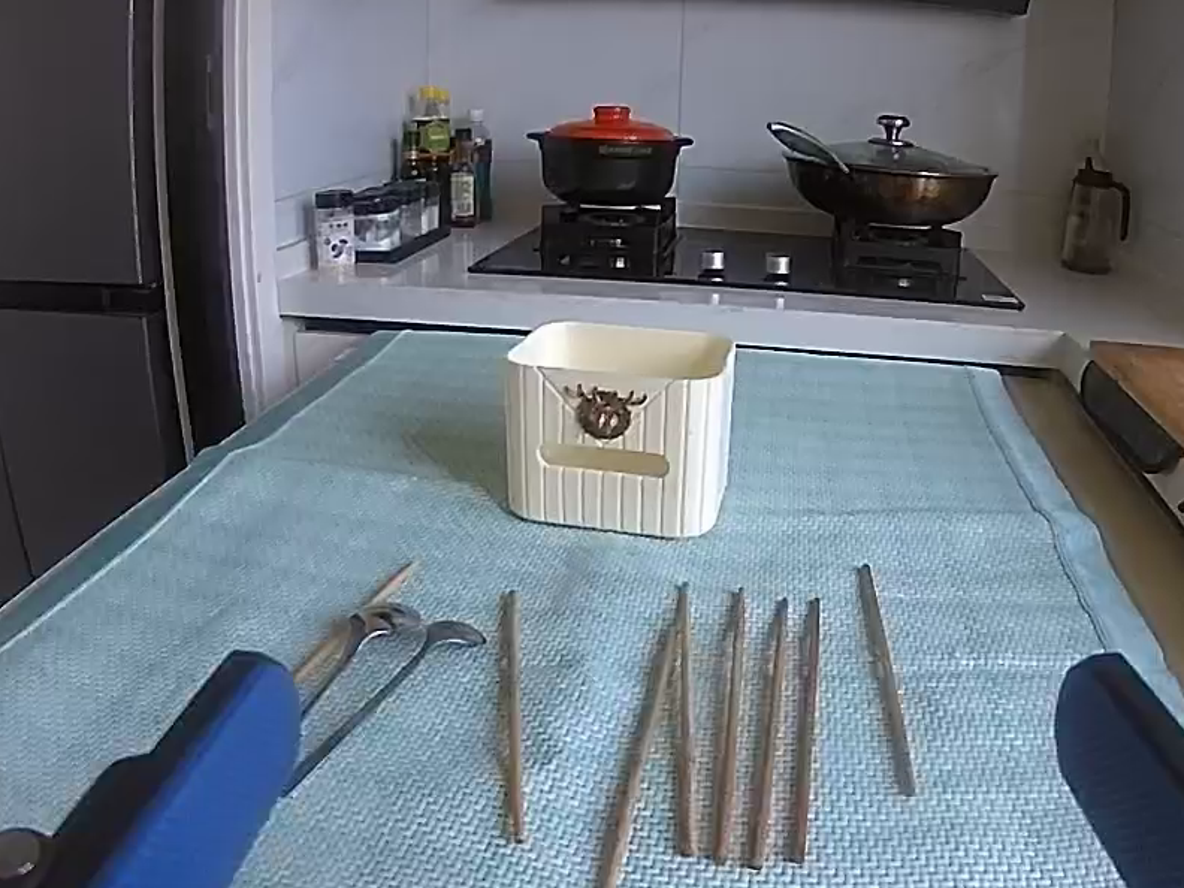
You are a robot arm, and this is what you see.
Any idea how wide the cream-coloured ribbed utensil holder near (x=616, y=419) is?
0.166 m
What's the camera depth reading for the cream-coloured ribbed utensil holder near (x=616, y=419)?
0.661 m
